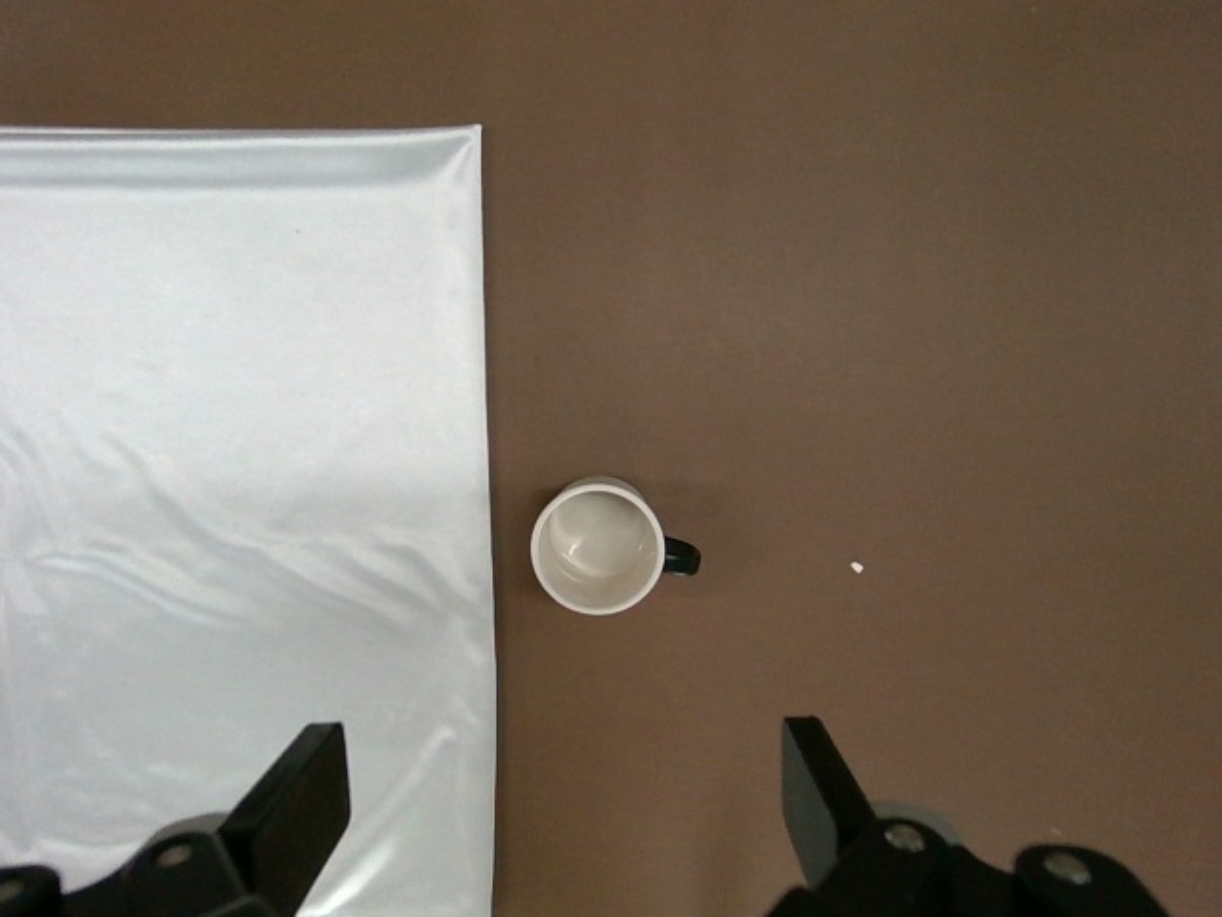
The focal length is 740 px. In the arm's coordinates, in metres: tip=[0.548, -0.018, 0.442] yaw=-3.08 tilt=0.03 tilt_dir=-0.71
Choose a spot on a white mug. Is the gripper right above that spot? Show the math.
White mug: at (600, 549)
Going straight down, the gripper lands at: (609, 494)
Offset right in the image ≈ -0.009 m
Offset up in the image ≈ -0.054 m
Image right, in the arm's axes = (cos(yaw), sin(yaw)) = (cos(-3.08), sin(-3.08)) = (-0.998, -0.062)
Image up, in the arm's axes = (-sin(yaw), cos(yaw)) = (0.062, -0.998)
Move = offset right · image right + offset up · image up = -0.009 · (-0.998, -0.062) + (-0.054) · (0.062, -0.998) = (0.006, 0.054) m
Target = tip + move = (0.548, -0.018) + (0.006, 0.054) = (0.554, 0.036) m
Distance to move = √(0.006² + 0.054²) = 0.054 m
Lined up (within 0.02 m)? 0.054 ≥ 0.02, so no
